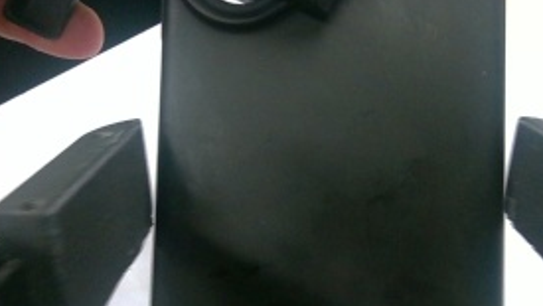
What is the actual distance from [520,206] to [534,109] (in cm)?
19.0

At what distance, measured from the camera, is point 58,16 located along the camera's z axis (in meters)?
0.125

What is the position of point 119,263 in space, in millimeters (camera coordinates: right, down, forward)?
(-28, 21, 82)

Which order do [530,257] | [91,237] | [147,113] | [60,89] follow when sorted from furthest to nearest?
[60,89]
[147,113]
[530,257]
[91,237]

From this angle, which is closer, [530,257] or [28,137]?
[530,257]

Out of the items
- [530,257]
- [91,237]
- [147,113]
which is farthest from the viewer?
[147,113]

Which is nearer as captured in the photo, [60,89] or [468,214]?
[468,214]

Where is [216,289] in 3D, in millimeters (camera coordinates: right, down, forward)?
(-11, 27, 87)

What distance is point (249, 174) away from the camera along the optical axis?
8.8cm

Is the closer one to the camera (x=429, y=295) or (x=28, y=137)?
(x=429, y=295)

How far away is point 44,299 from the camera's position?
0.220 ft

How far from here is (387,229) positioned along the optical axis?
0.084 m

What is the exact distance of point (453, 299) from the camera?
8.3cm

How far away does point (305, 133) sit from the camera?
88mm

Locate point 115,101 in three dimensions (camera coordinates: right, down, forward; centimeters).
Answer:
(-12.8, -4.3, 36.3)

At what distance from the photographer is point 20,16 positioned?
124mm

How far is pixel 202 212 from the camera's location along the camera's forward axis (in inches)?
3.51

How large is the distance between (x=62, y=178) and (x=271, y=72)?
0.143 ft

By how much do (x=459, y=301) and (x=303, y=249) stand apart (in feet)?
0.106

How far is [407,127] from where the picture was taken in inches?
3.38

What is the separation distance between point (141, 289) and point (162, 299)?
145 millimetres

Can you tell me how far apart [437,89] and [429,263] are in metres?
0.035

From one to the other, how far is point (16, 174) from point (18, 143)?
41 millimetres
